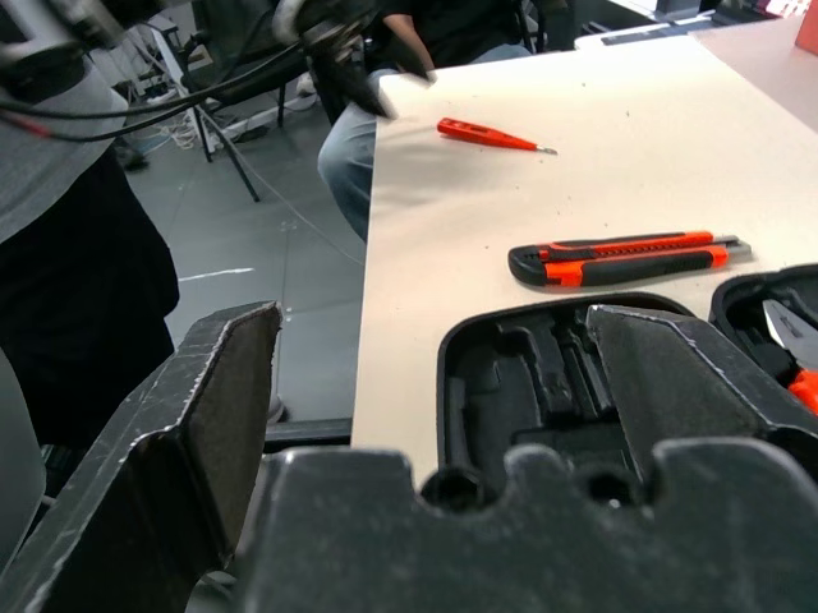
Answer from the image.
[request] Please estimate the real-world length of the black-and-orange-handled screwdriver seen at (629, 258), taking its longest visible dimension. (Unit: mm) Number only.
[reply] 149
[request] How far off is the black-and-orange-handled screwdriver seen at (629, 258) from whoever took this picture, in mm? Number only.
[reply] 320
